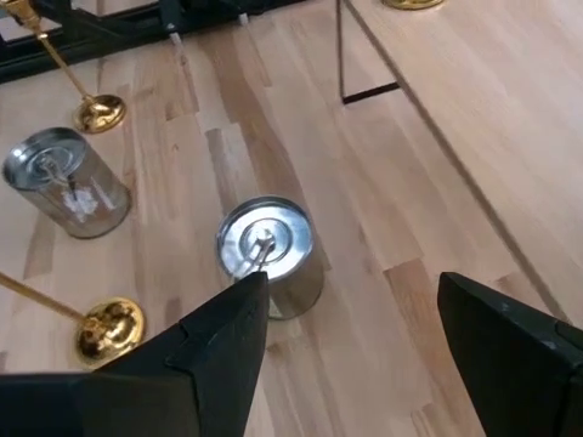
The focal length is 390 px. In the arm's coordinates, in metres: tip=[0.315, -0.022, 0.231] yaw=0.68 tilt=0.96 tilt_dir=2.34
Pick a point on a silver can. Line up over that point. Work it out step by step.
Silver can: pixel (57, 174)
Where the gripper would land: (377, 414)
Error right in the image ≈ -0.272 m
Error up in the image ≈ 0.184 m
Image right, in the arm's axes = (cos(yaw), sin(yaw)) = (cos(0.68), sin(0.68)) = (0.778, 0.629)
Image up, in the arm's axes = (-sin(yaw), cos(yaw)) = (-0.629, 0.778)
Move = error right × image right + error up × image up = -0.272 × (0.778, 0.629) + 0.184 × (-0.629, 0.778) = (-0.327, -0.028) m
Target = tip + move = (0.315, -0.022) + (-0.327, -0.028) = (-0.012, -0.050) m
Length of the move = √((-0.327)² + (-0.028)²) = 0.328 m
Lined up already (within 0.02 m)? 0.328 ≥ 0.02, so no
